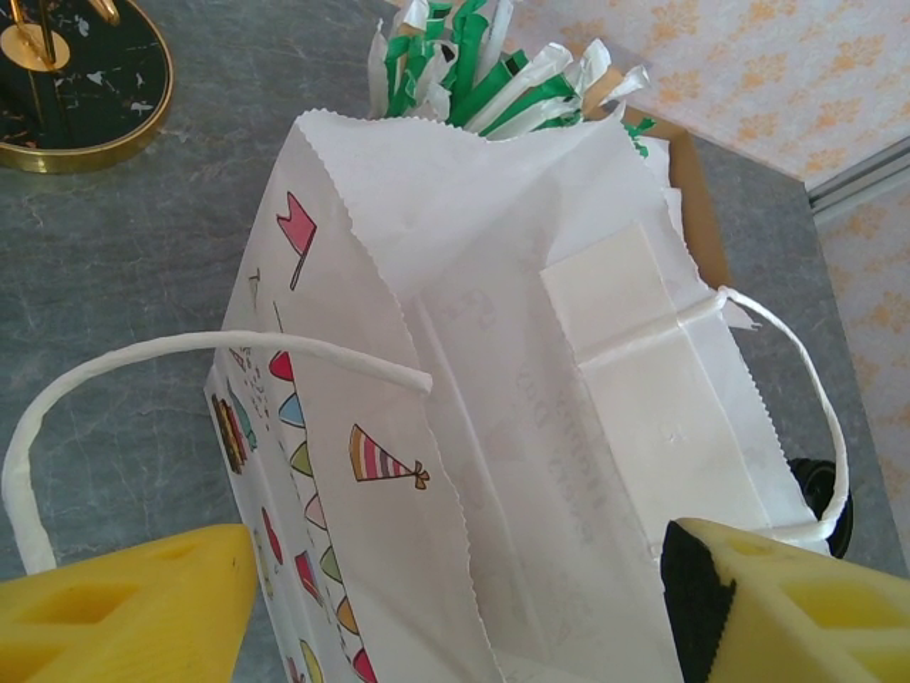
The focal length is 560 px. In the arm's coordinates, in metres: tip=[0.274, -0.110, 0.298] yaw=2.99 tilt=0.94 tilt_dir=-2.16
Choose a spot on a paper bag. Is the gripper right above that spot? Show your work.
Paper bag: pixel (405, 520)
Spot straight below the gripper: (220, 557)
Offset right in the image ≈ 0.007 m
Offset up in the image ≈ 0.007 m
Image right, in the arm's axes = (cos(yaw), sin(yaw)) = (cos(2.99), sin(2.99)) = (-0.989, 0.151)
Image up, in the arm's axes = (-sin(yaw), cos(yaw)) = (-0.151, -0.989)
Move = offset right · image right + offset up · image up = 0.007 · (-0.989, 0.151) + 0.007 · (-0.151, -0.989) = (-0.008, -0.006) m
Target = tip + move = (0.274, -0.110) + (-0.008, -0.006) = (0.266, -0.116) m
Distance to move = √((-0.008)² + (-0.006)²) = 0.010 m
Lined up (within 0.02 m)? 0.010 < 0.02, so yes
